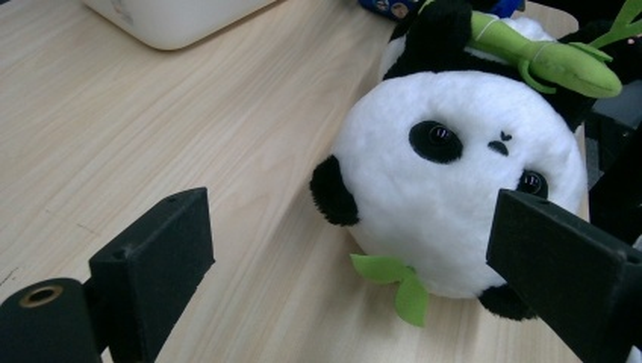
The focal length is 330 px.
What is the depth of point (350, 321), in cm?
20.0
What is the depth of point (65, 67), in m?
0.301
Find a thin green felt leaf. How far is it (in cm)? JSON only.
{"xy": [411, 298], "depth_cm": 17.3}
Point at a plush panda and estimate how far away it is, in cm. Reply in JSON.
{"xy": [453, 135], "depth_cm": 15.7}
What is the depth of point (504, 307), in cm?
15.7
